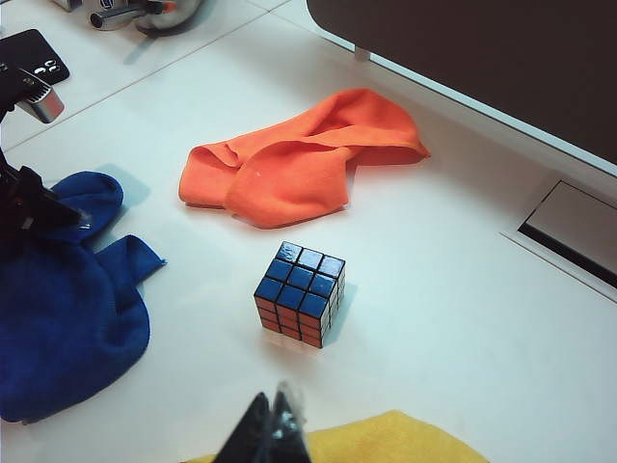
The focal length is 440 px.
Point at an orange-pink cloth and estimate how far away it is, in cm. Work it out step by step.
Location: (299, 159)
Opposite edges: (194, 207), (414, 122)
Span in the image = sqrt((414 - 194)^2 + (207 - 122)^2) = 236 px
Physical span: about 26.3 cm
Depth = focal length * physical span / span in the image = 440 * 26.3 / 236 = 49.0 cm
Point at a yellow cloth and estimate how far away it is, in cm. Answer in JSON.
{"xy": [387, 440], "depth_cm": 29.6}
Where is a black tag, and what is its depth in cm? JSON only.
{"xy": [34, 54], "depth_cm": 65.3}
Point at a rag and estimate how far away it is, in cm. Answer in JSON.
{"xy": [62, 310], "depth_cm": 38.5}
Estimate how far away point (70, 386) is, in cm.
34.2
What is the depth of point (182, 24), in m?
0.716
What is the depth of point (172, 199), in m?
0.487
